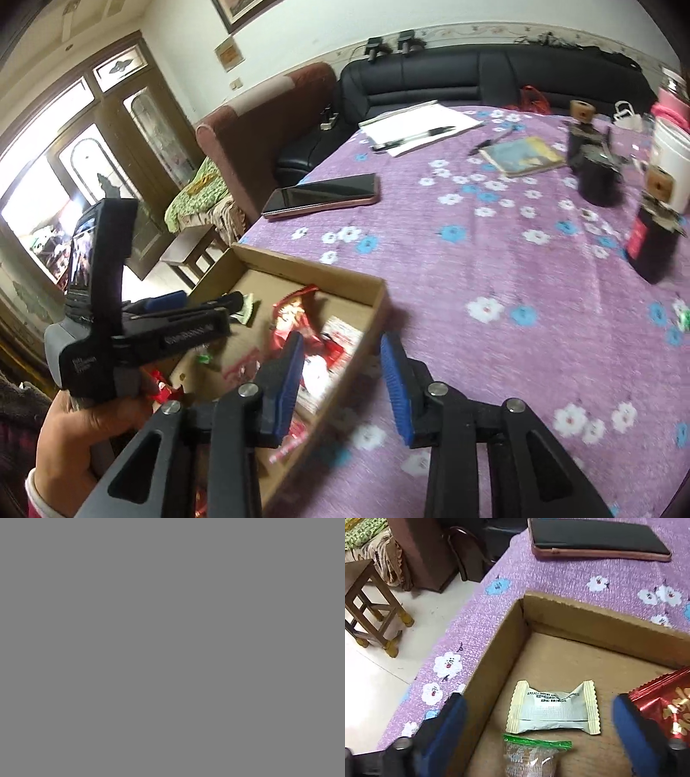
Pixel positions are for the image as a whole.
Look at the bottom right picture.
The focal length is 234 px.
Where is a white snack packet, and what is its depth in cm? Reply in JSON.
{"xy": [554, 709], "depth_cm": 13.4}
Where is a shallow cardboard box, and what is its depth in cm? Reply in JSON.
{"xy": [619, 633], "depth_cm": 15.1}
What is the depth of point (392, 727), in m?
0.145
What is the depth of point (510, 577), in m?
0.214
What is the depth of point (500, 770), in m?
0.128
